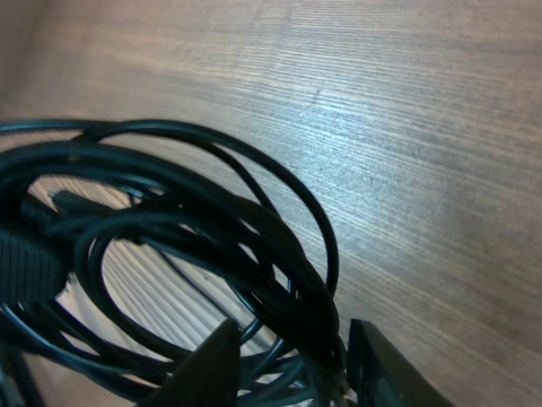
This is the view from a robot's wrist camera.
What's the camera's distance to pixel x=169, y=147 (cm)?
approx. 35.3 cm
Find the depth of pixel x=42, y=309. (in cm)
approx. 11.1 cm
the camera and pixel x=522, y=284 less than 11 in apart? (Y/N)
Y
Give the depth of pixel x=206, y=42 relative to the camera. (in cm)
approx. 36.4 cm
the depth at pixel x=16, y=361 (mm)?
approx. 419 mm
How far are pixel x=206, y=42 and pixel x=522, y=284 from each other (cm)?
approx. 33.5 cm
